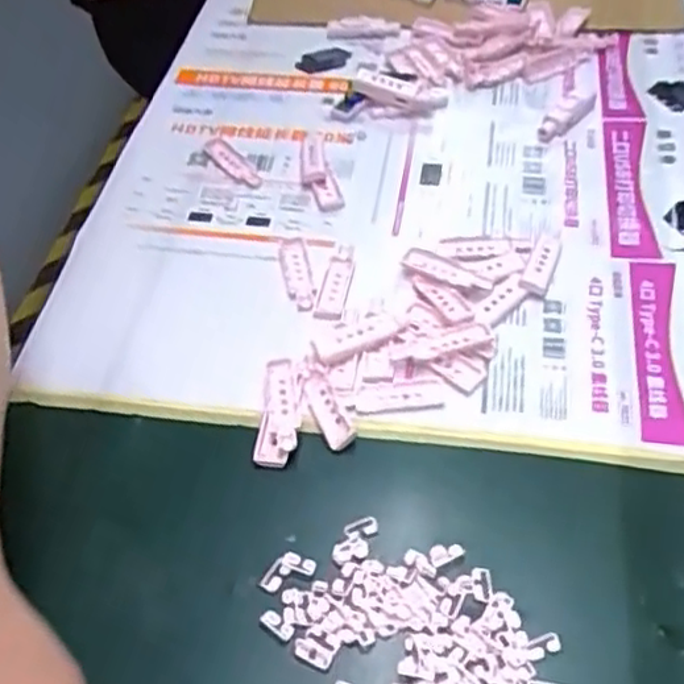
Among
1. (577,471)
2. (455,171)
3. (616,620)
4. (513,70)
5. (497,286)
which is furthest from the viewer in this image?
(513,70)

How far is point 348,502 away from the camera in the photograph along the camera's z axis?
37.9 centimetres

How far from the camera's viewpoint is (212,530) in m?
0.373

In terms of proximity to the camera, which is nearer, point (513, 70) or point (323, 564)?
point (323, 564)

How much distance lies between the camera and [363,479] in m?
0.389

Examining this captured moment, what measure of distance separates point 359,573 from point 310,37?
46.3 centimetres

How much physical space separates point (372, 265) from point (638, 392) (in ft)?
0.540

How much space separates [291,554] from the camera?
0.361m

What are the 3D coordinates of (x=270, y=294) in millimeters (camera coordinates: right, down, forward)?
(-40, -27, 469)

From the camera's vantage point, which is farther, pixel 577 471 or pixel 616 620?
pixel 577 471

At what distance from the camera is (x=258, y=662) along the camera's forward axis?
0.336m

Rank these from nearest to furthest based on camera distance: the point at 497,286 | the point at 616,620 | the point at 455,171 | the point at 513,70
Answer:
the point at 616,620 < the point at 497,286 < the point at 455,171 < the point at 513,70

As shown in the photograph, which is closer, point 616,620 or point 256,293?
point 616,620

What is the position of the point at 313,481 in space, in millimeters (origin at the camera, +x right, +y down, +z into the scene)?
(-14, 66, 391)

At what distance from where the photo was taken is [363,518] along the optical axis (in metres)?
0.371

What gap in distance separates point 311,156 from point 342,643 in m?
0.314

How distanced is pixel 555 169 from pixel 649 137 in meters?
0.073

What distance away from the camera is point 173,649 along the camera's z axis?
339 millimetres

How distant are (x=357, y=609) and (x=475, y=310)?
173 millimetres

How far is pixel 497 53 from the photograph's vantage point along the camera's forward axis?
62.4cm

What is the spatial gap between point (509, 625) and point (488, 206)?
270 millimetres

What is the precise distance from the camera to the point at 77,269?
21.08 inches

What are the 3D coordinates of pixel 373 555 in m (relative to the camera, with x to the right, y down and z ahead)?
(0.014, 0.094, 0.359)
